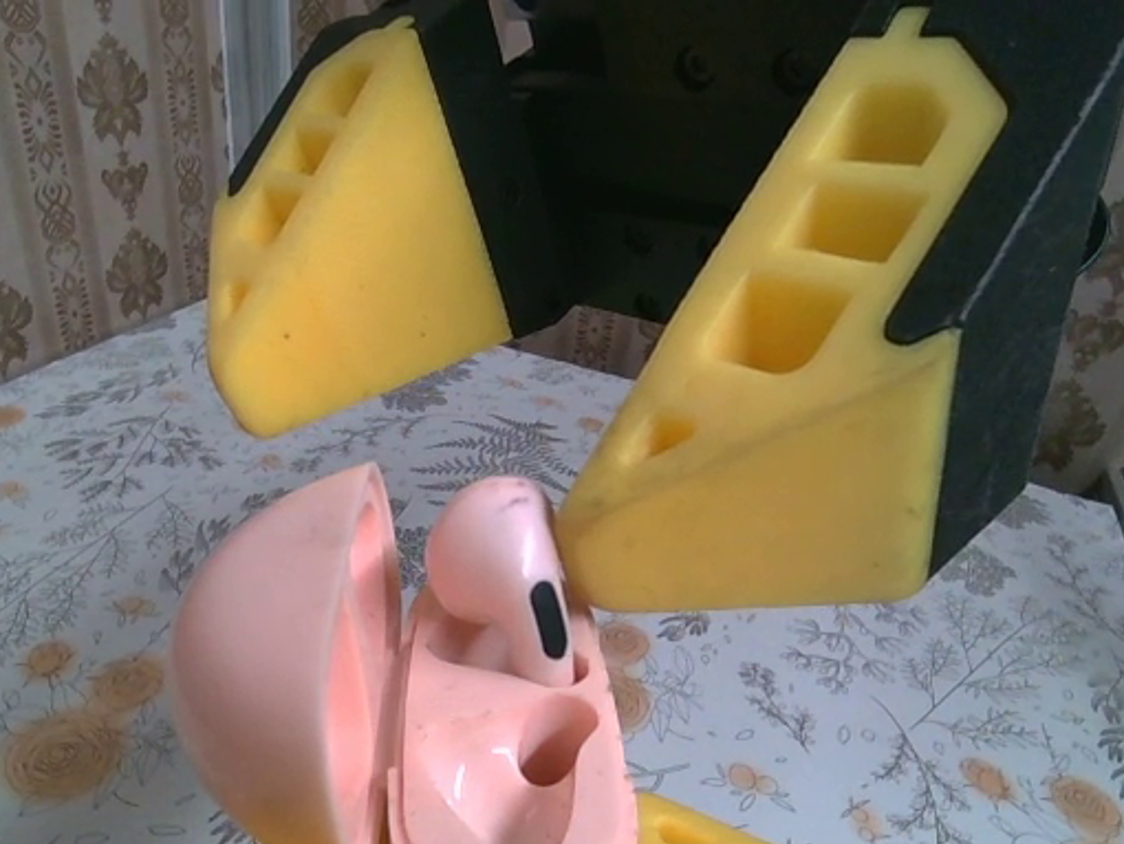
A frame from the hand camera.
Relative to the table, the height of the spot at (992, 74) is 262 mm.
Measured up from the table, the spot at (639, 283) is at 217 mm.
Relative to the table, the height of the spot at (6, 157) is 127 mm.
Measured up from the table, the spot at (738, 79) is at 255 mm.
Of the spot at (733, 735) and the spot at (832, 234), the spot at (733, 735) is lower.
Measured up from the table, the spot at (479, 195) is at 232 mm.
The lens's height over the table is 267 mm.
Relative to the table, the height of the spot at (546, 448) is 0 mm.
